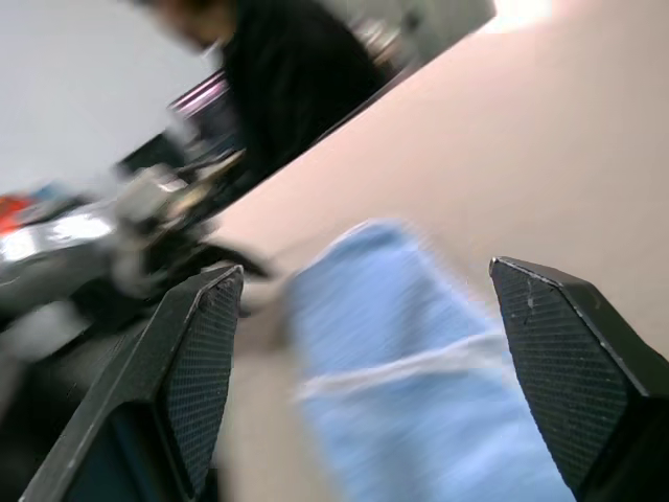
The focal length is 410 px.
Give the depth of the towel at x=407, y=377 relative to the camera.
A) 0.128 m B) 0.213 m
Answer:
B) 0.213 m
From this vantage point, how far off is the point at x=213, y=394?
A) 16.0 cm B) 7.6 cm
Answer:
B) 7.6 cm
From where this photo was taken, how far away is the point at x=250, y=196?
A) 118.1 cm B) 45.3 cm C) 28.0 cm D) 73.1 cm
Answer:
D) 73.1 cm
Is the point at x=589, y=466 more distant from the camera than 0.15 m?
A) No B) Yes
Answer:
A) No
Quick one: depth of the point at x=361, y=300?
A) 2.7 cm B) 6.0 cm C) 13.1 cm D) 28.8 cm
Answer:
D) 28.8 cm
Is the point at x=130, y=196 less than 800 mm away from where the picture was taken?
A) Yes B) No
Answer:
A) Yes
